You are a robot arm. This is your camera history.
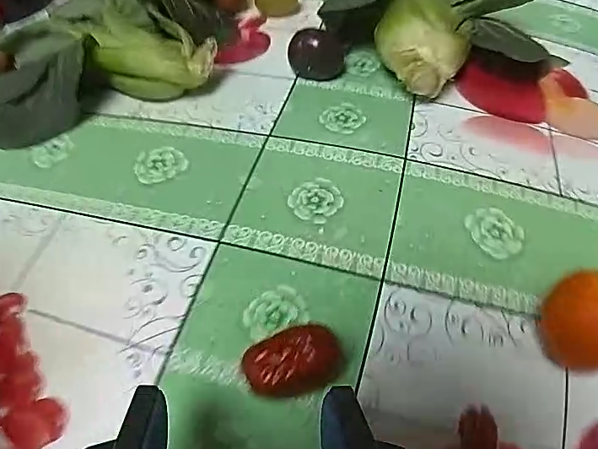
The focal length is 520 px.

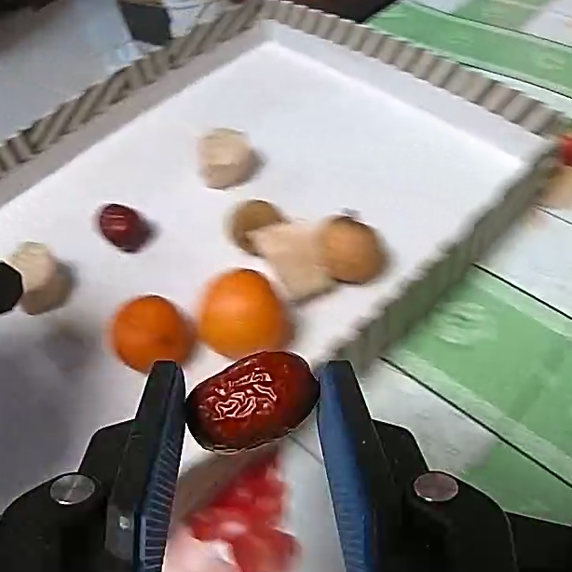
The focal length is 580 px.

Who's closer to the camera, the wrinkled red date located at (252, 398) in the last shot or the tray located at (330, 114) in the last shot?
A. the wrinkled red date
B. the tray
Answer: A.
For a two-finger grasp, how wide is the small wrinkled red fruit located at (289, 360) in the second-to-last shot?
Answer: 0.8 in
